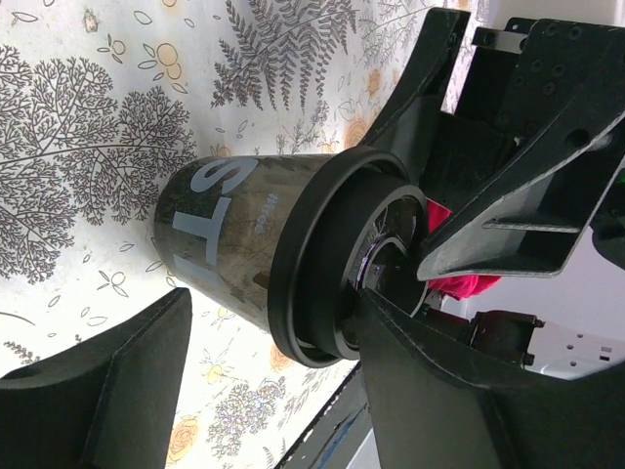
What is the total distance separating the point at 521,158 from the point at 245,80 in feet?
0.476

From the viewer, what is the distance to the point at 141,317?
108 millimetres

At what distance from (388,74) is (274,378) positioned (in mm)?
276

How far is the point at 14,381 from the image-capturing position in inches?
2.36

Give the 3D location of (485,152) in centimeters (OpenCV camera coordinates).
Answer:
(8.9, -4.2, 22.5)

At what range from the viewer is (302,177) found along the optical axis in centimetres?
15.0

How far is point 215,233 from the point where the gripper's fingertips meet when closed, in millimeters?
35

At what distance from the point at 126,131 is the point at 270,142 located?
3.94 inches

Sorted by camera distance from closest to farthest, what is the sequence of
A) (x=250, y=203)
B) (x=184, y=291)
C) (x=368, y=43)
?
(x=184, y=291), (x=250, y=203), (x=368, y=43)

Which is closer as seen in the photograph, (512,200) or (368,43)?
(512,200)

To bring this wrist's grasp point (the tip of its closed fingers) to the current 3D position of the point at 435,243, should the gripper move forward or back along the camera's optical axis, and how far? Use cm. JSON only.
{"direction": "forward", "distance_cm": 1.9}

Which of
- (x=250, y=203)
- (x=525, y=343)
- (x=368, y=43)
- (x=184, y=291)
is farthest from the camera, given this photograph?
(x=525, y=343)

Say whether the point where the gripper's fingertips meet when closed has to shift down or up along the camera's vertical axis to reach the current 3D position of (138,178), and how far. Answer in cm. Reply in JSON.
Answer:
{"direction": "up", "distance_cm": 4.6}

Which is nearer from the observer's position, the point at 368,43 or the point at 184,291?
the point at 184,291

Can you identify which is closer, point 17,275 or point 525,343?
point 17,275

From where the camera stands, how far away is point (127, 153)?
180mm

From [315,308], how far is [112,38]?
0.443 feet

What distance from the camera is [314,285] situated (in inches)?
5.39

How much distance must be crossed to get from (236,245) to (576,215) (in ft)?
0.480

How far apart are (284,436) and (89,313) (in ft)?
0.767

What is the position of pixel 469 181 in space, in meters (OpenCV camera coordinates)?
(0.084, -0.029, 0.234)

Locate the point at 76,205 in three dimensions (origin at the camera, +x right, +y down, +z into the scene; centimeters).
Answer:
(-9.7, -1.2, 16.5)

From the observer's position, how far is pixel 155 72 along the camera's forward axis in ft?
0.604

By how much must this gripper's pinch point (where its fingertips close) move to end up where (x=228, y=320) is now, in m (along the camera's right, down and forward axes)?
(-0.040, 0.034, 0.114)

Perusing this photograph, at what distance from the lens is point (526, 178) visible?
0.554ft

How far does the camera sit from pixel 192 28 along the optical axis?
196 millimetres

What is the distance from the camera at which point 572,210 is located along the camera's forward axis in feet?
0.623
